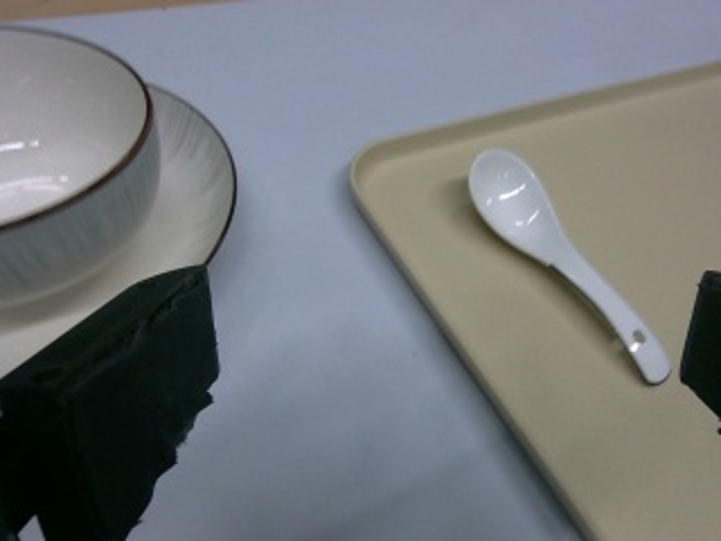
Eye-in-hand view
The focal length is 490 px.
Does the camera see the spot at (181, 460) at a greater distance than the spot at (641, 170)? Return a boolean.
False
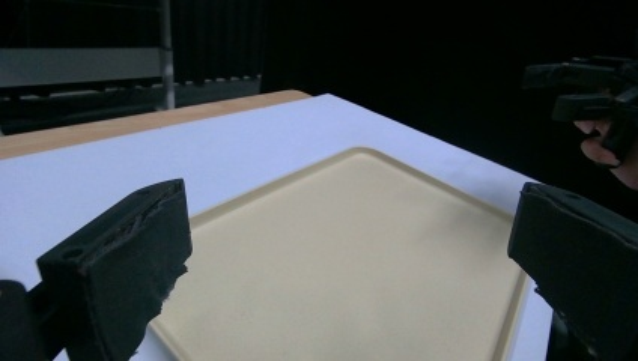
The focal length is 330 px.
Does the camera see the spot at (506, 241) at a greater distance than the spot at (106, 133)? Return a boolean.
False
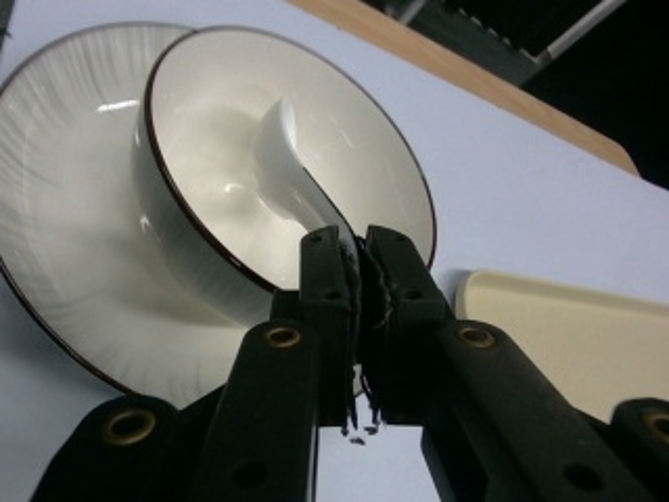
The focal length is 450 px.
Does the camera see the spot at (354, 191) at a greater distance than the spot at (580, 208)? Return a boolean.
False
